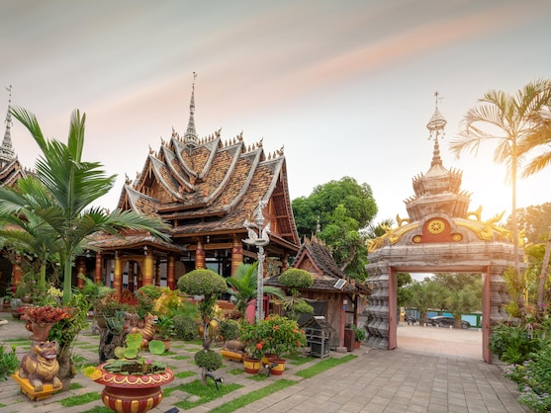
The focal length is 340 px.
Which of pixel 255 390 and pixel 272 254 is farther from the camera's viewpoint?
pixel 272 254

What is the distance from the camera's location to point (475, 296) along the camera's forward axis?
2758 cm

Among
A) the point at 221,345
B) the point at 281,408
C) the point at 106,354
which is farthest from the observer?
the point at 221,345

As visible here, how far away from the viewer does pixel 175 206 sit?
1769 centimetres

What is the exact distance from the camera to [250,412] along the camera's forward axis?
5.74 m

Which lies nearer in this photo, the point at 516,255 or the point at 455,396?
the point at 455,396

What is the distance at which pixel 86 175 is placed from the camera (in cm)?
618

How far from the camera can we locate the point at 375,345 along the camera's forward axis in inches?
581

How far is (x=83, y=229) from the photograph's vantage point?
627cm

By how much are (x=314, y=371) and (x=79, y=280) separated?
18.7 m

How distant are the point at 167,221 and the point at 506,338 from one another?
1533 centimetres

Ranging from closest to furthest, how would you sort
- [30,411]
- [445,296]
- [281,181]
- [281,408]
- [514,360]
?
[30,411]
[281,408]
[514,360]
[281,181]
[445,296]

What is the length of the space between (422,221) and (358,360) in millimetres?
6514

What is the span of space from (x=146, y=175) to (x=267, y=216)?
7809 mm

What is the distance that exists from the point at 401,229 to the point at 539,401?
9772mm

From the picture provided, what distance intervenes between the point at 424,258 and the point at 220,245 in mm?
9035

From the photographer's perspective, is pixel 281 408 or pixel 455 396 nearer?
pixel 281 408

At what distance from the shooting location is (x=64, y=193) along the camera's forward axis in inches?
246

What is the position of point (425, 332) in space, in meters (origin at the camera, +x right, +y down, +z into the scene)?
(9.71, 8.17, 22.39)

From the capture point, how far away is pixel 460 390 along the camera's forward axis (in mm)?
8205

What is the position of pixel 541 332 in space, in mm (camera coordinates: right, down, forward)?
(6845, 3250, 8994)

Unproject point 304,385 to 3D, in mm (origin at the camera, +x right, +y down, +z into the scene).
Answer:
(635, 4014, 7653)

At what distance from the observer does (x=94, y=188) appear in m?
6.39
